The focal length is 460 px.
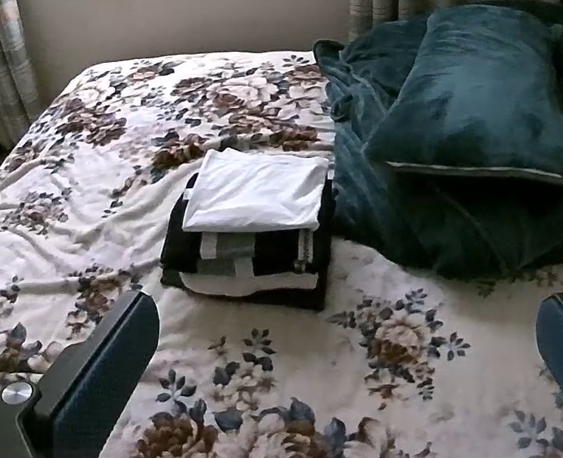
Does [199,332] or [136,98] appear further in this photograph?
[136,98]

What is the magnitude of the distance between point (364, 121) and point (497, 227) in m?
0.424

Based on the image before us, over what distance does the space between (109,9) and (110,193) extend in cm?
115.8

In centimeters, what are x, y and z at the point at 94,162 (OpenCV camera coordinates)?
(-56.2, -18.1, 128.1)

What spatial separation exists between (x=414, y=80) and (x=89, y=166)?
94.1 centimetres

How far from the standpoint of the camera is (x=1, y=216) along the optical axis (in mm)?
1165

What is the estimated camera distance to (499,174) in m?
0.774

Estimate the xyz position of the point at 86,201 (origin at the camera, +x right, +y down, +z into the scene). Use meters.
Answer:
(-0.533, -0.060, 1.171)

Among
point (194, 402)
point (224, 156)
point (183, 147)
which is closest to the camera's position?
point (194, 402)

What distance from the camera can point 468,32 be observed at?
104.8 centimetres

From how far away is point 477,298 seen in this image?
0.859 metres

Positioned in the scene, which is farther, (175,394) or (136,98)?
(136,98)

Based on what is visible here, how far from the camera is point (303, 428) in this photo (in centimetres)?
73.2

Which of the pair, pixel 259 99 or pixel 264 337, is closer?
pixel 264 337

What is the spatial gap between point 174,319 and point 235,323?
0.414 feet

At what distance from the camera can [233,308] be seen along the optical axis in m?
0.913

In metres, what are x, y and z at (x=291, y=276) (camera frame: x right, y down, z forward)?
(0.019, 0.092, 0.882)

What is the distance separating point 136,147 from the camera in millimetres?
1311

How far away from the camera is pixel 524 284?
859 millimetres

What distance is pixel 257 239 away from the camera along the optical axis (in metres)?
0.879

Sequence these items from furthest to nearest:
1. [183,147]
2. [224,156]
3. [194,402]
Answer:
[183,147]
[224,156]
[194,402]

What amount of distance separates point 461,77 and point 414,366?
0.627 meters

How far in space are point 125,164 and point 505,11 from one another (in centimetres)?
120.4
